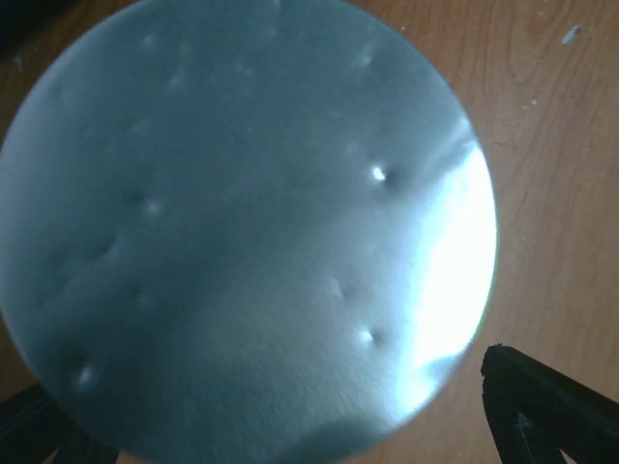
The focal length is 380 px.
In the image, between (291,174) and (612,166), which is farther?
(612,166)

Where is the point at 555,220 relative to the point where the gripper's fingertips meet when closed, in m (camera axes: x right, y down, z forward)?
(0.113, -0.040, 0.076)

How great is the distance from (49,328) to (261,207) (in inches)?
1.50

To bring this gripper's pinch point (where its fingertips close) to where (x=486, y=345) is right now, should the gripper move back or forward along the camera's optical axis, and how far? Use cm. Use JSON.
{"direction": "forward", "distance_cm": 7.3}

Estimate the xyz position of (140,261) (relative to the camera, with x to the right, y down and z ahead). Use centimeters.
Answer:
(-2.6, 0.4, 6.0)

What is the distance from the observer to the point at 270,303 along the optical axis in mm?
62

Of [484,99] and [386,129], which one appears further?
[484,99]

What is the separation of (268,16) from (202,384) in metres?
0.061

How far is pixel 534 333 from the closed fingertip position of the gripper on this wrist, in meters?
0.128

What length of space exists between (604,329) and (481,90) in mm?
124

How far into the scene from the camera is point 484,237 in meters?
0.064

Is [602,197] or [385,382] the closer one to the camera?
[385,382]

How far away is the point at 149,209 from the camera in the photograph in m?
0.061

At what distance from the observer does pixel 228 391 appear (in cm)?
6.0

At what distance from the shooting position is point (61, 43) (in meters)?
0.155

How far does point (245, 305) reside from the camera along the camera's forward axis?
0.061 meters

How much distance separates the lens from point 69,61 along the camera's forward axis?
6.0 cm

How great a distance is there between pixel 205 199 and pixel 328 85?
28 millimetres

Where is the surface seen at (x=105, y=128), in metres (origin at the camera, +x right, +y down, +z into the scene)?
(-0.032, -0.017, 0.060)

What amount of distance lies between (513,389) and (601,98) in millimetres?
162

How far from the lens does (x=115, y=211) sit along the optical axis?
0.060m

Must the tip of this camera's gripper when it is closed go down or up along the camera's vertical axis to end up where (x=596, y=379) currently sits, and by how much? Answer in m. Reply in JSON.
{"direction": "down", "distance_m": 0.033}

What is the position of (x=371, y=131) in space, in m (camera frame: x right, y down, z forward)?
(0.011, -0.017, 0.064)

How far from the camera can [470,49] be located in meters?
0.168

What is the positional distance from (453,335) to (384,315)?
0.012 metres
